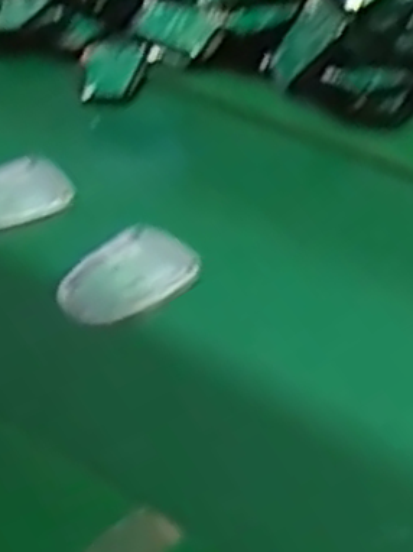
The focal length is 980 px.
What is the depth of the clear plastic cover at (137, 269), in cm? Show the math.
Edge pixels: (62, 311), (184, 243)
Physical span ≈ 10.0 cm
Span in pixels = √((184 − 62)² + (311 − 243)²) = 140 px
Depth = focal length × physical span / span in pixels = 980 × 10.0 / 140 = 70.0 cm
